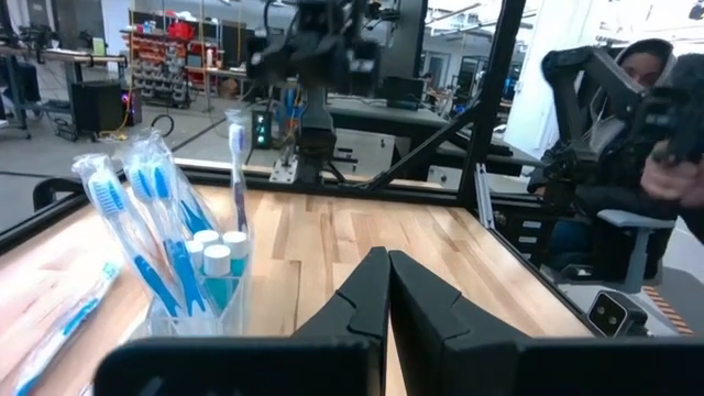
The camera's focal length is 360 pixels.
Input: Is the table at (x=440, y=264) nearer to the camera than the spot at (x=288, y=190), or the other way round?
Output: the table at (x=440, y=264)
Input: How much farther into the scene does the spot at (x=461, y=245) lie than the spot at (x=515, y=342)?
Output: about 49.6 centimetres
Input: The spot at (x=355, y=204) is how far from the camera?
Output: about 61.0 centimetres
